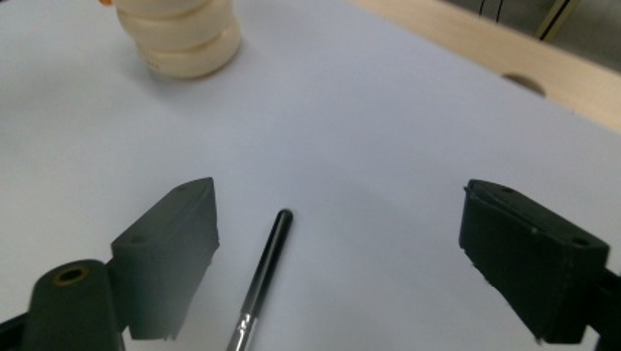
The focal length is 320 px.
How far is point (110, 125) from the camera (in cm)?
28.5
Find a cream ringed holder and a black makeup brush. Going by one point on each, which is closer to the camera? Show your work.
Cream ringed holder: at (179, 37), depth ≈ 26.7 cm
Black makeup brush: at (264, 278), depth ≈ 20.2 cm
Comparison: 20.2 < 26.7
Closer: black makeup brush
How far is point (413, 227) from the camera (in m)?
0.22
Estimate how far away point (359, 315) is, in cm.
19.6
